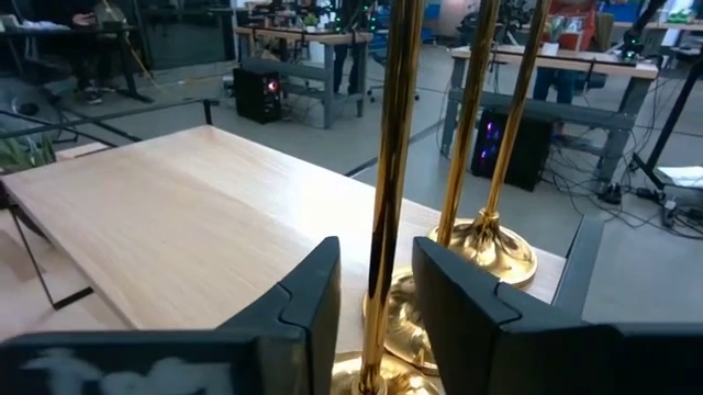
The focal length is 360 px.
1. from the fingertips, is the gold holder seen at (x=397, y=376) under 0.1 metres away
yes
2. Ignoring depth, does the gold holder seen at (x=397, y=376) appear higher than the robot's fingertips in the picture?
no
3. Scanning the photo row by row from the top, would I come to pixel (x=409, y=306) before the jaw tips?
no
